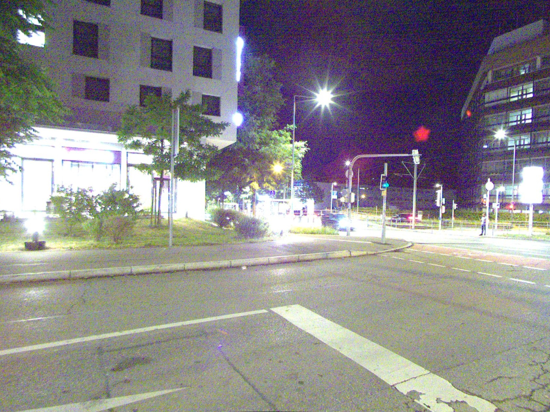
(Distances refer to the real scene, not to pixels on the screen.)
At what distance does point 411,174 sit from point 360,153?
1861 centimetres

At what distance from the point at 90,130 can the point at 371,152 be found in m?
16.8

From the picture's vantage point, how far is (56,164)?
18.2m

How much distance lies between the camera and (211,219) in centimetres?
1745

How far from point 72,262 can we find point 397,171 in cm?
3583

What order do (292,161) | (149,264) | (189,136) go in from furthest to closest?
(292,161), (189,136), (149,264)

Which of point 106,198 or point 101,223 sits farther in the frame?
point 106,198

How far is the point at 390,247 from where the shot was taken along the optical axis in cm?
1290

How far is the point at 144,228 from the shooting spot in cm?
1298

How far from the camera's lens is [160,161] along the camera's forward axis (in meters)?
12.8

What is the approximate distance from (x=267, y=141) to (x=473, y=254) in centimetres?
2317

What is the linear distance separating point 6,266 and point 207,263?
371cm

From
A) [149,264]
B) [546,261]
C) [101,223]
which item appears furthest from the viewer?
[546,261]

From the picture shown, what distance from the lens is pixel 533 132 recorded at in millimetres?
52696

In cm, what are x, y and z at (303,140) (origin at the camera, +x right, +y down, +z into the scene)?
(275, -611, 3296)

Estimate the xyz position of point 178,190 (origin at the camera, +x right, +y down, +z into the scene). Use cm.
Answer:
(-594, -94, 2086)

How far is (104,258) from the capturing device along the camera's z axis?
725 centimetres

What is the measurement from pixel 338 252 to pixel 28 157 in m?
17.0

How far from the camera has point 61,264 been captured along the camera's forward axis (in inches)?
259

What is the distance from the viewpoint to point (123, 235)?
10829 mm

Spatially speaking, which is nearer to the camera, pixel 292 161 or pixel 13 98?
pixel 13 98

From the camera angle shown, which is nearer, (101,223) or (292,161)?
(101,223)

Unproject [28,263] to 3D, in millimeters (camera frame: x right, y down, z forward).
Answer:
(-4743, 1073, 6508)
